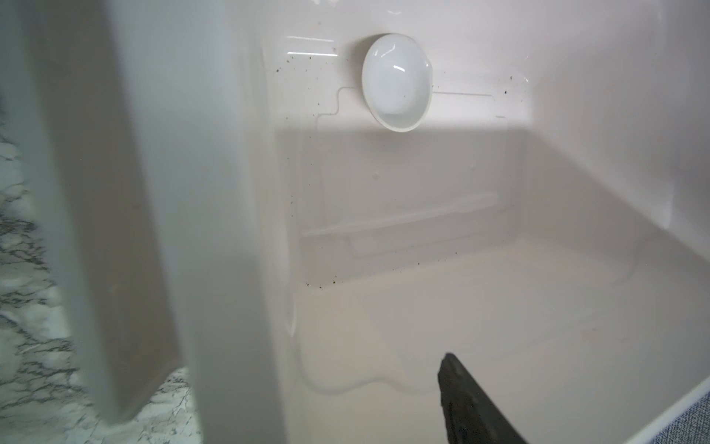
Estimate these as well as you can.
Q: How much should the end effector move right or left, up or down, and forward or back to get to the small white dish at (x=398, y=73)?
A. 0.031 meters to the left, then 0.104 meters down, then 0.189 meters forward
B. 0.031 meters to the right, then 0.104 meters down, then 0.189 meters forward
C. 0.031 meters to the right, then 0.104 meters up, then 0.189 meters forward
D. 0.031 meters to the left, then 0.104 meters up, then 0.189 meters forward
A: C
